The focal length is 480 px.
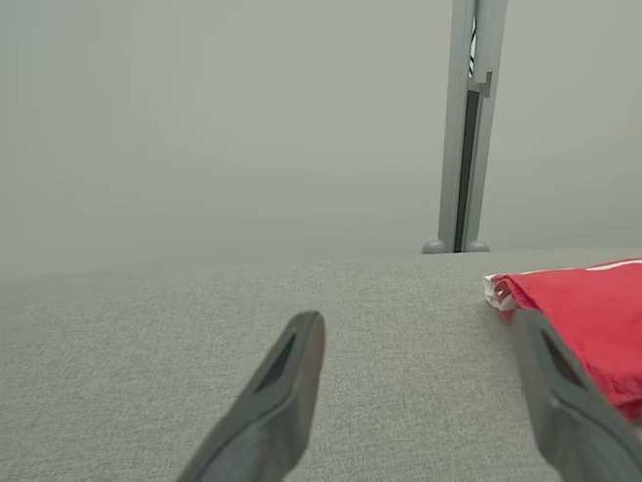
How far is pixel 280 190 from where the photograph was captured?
0.784 meters

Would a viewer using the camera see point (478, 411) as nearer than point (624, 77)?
Yes

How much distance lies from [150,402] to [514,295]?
226mm

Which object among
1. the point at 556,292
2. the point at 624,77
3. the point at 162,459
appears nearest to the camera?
the point at 162,459

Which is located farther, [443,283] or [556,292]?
[443,283]

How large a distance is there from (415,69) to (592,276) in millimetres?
492

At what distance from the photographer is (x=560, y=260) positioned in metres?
0.431

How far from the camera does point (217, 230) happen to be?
811mm

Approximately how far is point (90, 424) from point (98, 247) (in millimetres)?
594

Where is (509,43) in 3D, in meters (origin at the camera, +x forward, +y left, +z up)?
(0.675, -0.270, 0.287)

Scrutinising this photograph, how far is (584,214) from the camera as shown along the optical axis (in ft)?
2.519

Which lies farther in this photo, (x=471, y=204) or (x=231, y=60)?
(x=471, y=204)

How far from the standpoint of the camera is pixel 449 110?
0.727 meters

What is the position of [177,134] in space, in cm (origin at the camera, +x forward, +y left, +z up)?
(75.2, 19.6, 14.8)

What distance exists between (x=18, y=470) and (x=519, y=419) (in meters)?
0.253

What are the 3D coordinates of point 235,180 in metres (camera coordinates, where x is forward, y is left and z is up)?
(0.778, 0.124, 0.090)

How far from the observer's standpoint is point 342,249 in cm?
82.3

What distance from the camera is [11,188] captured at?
787mm

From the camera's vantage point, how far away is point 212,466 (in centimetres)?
6.7

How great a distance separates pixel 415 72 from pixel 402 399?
0.564 meters

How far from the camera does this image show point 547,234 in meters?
0.788

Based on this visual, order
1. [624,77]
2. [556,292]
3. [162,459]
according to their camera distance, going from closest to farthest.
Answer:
[162,459] < [556,292] < [624,77]

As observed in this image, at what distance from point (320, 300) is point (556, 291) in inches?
7.14
